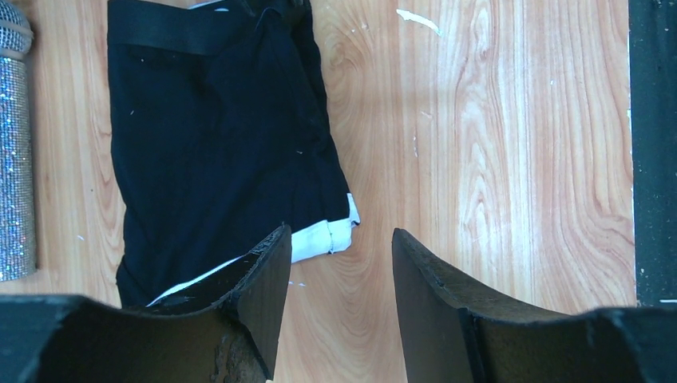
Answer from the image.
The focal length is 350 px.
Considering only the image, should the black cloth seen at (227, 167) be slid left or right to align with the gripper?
Right
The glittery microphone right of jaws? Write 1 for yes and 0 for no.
0
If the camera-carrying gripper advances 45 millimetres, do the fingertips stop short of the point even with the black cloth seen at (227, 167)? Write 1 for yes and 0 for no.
1
